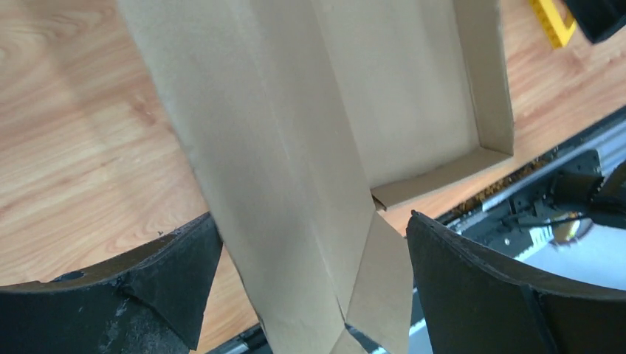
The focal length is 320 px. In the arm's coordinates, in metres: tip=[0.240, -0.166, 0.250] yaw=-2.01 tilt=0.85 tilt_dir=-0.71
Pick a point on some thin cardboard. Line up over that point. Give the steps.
Thin cardboard: pixel (415, 51)
Where the gripper would land: (257, 177)
Offset right in the picture ≈ 0.193 m
Offset up in the picture ≈ 0.157 m
Picture right, in the arm's axes = (cos(yaw), sin(yaw)) = (cos(-2.01), sin(-2.01)) = (-0.425, -0.905)
Picture up, in the arm's axes = (-sin(yaw), cos(yaw)) = (0.905, -0.425)
Move = offset right × picture right + offset up × picture up = 0.193 × (-0.425, -0.905) + 0.157 × (0.905, -0.425) = (0.060, -0.241) m
Target = tip + move = (0.240, -0.166) + (0.060, -0.241) = (0.300, -0.407) m
Distance to move = √(0.060² + (-0.241)²) = 0.248 m
Lined up before the move (within 0.02 m)? 0.248 ≥ 0.02, so no
